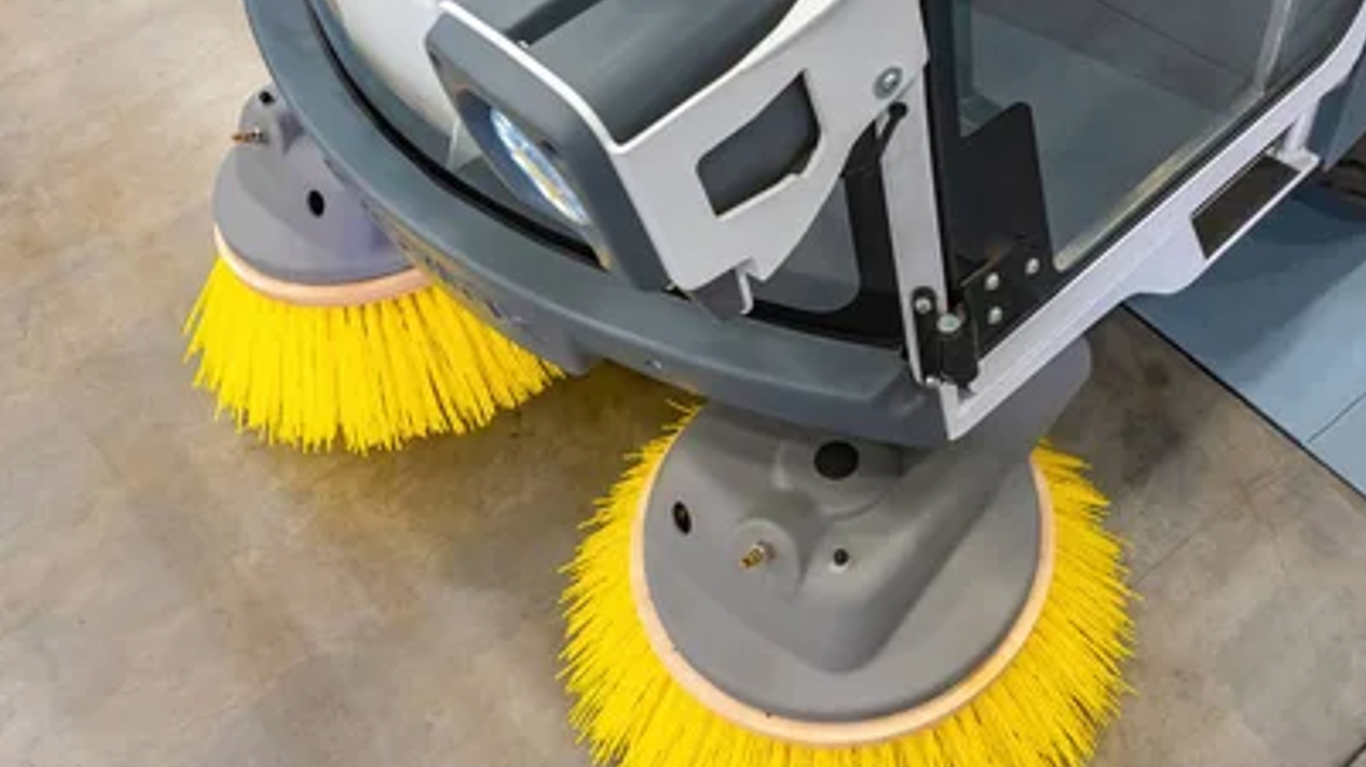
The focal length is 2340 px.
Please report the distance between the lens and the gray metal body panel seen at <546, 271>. 103.8 in
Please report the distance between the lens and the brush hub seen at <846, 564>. 114.3 in
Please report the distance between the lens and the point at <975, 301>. 104.6 in
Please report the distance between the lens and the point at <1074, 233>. 112.0 in
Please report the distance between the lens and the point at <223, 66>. 159.5 in
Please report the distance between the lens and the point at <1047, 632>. 120.2 in
